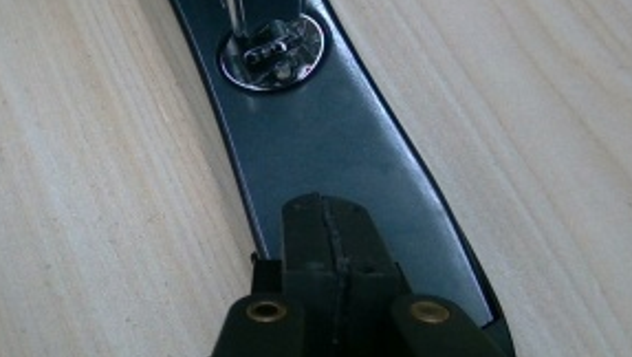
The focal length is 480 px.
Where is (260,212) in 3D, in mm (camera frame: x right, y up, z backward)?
(-12, -7, -101)

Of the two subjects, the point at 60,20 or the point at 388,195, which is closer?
the point at 388,195

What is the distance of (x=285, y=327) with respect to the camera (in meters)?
0.068

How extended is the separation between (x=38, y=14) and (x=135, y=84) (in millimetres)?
39

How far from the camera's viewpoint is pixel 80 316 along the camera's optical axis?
0.393 ft

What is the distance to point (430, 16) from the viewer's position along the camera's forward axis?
5.79 inches

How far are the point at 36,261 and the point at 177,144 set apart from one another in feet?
0.164

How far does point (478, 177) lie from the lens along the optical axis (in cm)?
13.6

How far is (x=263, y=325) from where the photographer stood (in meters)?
0.068

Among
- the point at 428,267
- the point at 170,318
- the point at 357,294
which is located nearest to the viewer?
the point at 357,294

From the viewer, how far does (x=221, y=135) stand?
127 millimetres

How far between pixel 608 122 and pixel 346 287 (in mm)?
105

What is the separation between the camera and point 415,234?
0.099 metres

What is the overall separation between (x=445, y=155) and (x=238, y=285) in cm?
6.7

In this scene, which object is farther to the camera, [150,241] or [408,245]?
[150,241]

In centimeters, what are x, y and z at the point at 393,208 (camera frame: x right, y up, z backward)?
(1.6, -0.6, -10.0)

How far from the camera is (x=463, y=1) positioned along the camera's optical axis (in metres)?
0.149

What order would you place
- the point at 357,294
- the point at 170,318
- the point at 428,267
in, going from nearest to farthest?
the point at 357,294, the point at 428,267, the point at 170,318

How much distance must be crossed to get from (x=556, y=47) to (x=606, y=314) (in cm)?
7.6

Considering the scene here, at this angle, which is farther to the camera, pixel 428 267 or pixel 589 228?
pixel 589 228

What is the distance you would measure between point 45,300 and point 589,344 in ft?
0.469

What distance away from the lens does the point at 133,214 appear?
12.8 centimetres

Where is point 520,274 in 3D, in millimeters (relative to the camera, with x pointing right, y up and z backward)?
(54, -26, -129)
